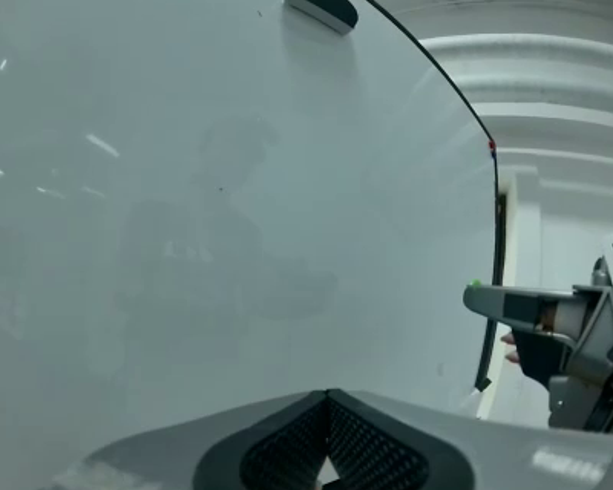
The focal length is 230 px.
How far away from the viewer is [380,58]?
1.128ft

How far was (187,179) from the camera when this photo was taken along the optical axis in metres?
0.191

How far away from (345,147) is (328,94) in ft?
0.252

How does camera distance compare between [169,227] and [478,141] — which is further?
[478,141]

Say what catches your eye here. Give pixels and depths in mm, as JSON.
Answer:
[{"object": "whiteboard", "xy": [173, 213], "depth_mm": 184}]

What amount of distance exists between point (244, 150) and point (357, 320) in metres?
0.235

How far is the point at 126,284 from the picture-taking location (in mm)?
160

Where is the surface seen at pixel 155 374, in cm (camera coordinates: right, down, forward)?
(-13.3, 10.9, 16.2)

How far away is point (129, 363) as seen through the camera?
153mm

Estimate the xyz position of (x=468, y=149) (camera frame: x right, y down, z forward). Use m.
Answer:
(0.411, -0.256, 0.504)

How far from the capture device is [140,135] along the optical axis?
171 mm

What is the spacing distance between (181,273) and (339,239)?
0.565 ft

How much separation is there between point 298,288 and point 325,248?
56mm

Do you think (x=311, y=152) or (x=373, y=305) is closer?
(x=311, y=152)

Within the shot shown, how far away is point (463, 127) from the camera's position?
0.504m

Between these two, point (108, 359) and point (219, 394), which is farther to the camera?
point (219, 394)

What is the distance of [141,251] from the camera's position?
16.9 centimetres

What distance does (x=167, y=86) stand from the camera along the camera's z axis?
0.182 m
